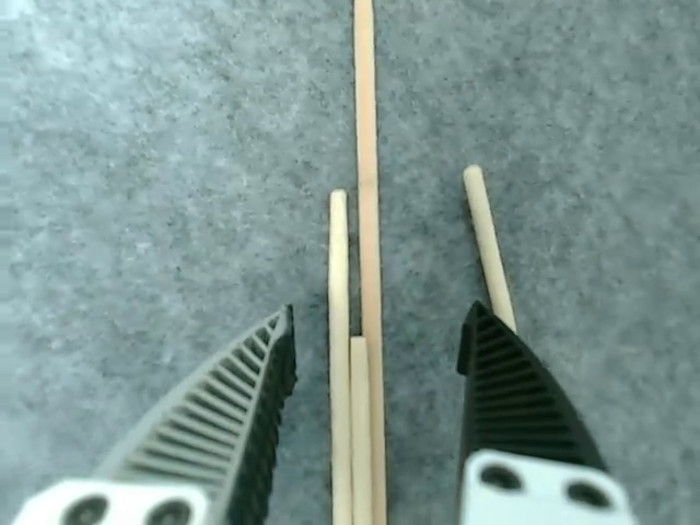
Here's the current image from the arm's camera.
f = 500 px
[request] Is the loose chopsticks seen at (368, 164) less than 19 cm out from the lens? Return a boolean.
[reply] true
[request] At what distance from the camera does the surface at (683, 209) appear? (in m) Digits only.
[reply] 0.168
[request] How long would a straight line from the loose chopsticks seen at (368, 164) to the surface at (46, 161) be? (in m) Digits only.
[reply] 0.083
